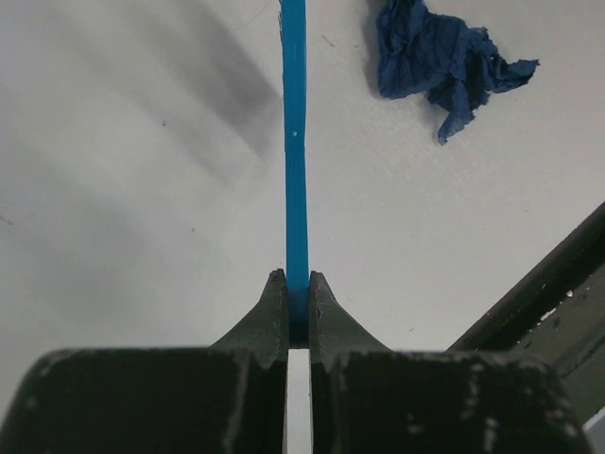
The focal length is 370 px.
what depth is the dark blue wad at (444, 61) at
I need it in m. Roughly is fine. 0.23
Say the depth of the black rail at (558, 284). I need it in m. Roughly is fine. 0.31
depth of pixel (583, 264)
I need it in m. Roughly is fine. 0.31
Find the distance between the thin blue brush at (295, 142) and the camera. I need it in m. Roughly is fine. 0.13
